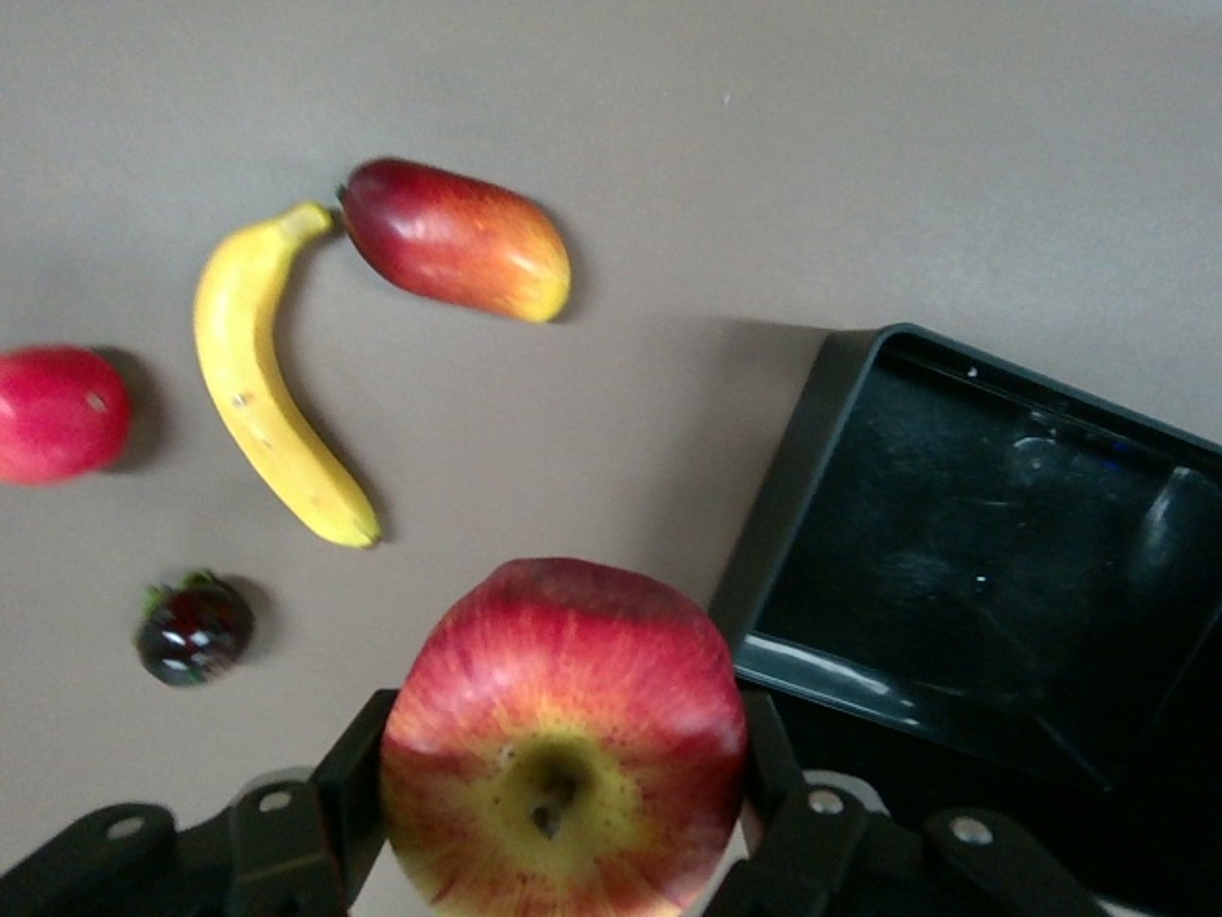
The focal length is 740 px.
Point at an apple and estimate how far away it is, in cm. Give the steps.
Position in the image: (566, 736)
Edge pixels: (382, 737), (745, 737)
Size in the image = 745 - 382 = 363 px
True size ≈ 6.2 cm
Distance from the camera = focal length · true size / size in the image = 740 · 6.2 / 363 = 12.6 cm
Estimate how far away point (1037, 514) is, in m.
0.444
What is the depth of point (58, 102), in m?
0.390
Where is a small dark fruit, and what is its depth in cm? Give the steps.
Position in the image: (191, 627)
Edge pixels: (171, 587), (215, 674)
Size in the image = √((215 - 171)² + (674 - 587)²) = 97 px
True size ≈ 5.7 cm
Distance from the camera = focal length · true size / size in the image = 740 · 5.7 / 97 = 43.5 cm
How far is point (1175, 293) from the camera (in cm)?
41.4
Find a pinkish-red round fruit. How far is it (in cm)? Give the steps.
Position in the image: (56, 411)
Edge pixels: (66, 346), (66, 480)
Size in the image = 480 - 346 = 134 px
True size ≈ 7.1 cm
Distance from the camera = focal length · true size / size in the image = 740 · 7.1 / 134 = 39.2 cm
